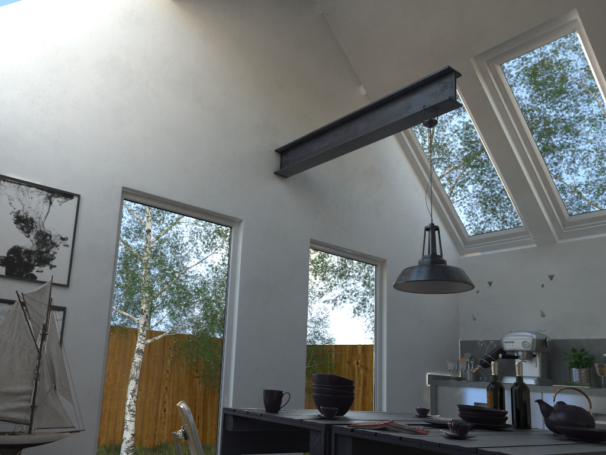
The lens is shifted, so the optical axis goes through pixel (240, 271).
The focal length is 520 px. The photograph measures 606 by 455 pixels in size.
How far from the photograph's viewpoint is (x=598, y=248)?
450cm

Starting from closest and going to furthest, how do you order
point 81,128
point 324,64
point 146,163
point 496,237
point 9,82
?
point 9,82 < point 81,128 < point 146,163 < point 324,64 < point 496,237

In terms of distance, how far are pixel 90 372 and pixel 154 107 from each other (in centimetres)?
185

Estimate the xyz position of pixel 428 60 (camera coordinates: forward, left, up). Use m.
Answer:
(4.47, -1.66, 1.82)

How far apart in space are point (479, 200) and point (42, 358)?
4.46 metres

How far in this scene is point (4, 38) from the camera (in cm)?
308

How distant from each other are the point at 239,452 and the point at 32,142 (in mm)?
2152

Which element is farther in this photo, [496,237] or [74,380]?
[496,237]

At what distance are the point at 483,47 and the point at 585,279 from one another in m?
2.18

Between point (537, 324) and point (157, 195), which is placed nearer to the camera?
point (157, 195)

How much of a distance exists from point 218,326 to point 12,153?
1779mm

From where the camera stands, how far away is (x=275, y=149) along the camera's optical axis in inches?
167

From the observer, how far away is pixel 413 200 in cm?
525

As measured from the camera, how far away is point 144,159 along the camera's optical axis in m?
3.52

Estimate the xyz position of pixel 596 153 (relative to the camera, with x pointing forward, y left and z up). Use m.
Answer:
(4.27, -2.96, 0.98)

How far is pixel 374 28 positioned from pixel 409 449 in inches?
149

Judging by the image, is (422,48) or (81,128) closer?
(81,128)

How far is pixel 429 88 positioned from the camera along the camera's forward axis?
3.12 meters

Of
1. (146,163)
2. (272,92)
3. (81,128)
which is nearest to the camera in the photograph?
(81,128)

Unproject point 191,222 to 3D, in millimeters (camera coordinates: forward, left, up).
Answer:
(3785, 344, 360)

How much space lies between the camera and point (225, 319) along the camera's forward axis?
385 centimetres

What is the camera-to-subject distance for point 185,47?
12.6ft

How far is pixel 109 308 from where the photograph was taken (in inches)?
130
